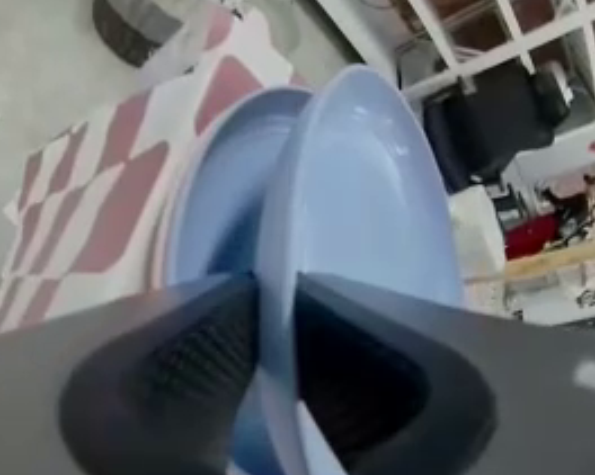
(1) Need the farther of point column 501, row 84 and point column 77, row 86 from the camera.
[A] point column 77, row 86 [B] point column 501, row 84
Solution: B
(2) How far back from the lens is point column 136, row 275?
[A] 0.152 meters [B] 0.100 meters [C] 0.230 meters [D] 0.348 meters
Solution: A
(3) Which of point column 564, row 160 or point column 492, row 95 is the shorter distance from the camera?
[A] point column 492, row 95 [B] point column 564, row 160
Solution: A
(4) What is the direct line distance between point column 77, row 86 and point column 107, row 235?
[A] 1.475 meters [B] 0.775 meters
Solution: B
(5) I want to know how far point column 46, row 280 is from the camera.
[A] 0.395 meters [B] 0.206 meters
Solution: B
